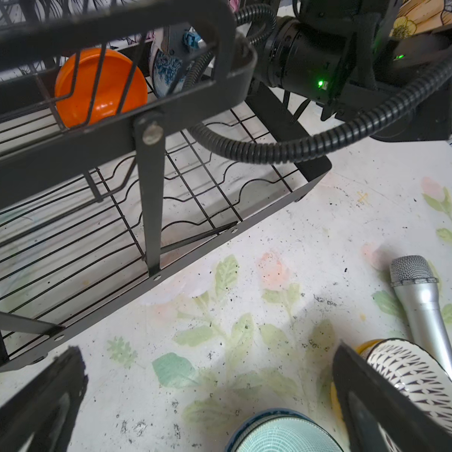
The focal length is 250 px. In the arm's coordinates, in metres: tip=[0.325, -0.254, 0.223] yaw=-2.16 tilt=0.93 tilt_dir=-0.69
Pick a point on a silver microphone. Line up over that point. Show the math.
Silver microphone: pixel (411, 274)
Spot straight below the gripper: (182, 355)
Error right in the picture ~ 0.282 m
Error up in the picture ~ 0.082 m
Picture right, in the arm's axes = (cos(yaw), sin(yaw)) = (cos(-2.16), sin(-2.16)) = (-0.556, -0.831)
Picture up, in the arm's axes = (-sin(yaw), cos(yaw)) = (0.831, -0.556)
Move = error right * picture right + error up * picture up = 0.282 * (-0.556, -0.831) + 0.082 * (0.831, -0.556) = (-0.089, -0.280) m
Target = tip + move = (0.325, -0.254) + (-0.089, -0.280) = (0.236, -0.534) m
Distance to move = sqrt((-0.089)**2 + (-0.280)**2) = 0.294 m
Already lined up (within 0.02 m)? 0.294 >= 0.02, so no
